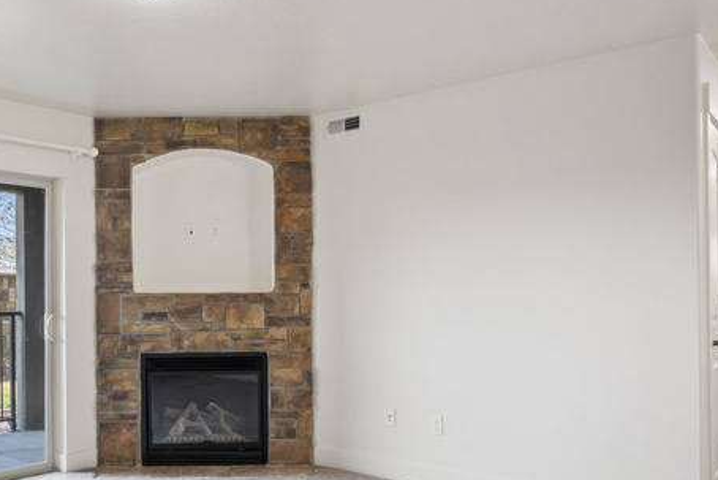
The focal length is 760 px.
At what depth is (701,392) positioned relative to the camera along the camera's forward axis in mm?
3929

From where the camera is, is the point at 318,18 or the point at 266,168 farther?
the point at 266,168

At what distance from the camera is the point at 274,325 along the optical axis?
17.1 ft

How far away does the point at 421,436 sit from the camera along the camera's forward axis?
4.80 m

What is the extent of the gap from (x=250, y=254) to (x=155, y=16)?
2.35 m

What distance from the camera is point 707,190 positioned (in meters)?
4.15

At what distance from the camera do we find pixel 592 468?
13.7 feet

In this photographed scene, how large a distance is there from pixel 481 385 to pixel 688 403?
1046 mm

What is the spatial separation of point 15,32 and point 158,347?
2.36 metres

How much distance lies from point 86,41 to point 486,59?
2061 mm

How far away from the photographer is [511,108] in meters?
4.54

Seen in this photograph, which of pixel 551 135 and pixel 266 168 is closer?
pixel 551 135

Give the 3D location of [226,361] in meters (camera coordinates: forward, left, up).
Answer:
(5.09, 0.91, -0.84)

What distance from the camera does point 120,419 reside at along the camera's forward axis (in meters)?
4.82

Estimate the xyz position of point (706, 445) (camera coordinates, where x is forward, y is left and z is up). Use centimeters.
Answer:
(393, -157, -98)

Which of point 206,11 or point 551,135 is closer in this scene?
point 206,11

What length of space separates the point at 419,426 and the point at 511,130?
1825 millimetres

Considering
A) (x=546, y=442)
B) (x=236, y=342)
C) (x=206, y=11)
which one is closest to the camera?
(x=206, y=11)

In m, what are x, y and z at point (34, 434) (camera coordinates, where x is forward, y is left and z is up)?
(4.63, 2.14, -1.28)

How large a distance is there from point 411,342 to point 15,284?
2.57 metres

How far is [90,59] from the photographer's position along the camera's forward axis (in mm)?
3765

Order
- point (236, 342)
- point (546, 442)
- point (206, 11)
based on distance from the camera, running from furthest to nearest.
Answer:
1. point (236, 342)
2. point (546, 442)
3. point (206, 11)

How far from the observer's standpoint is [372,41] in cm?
383
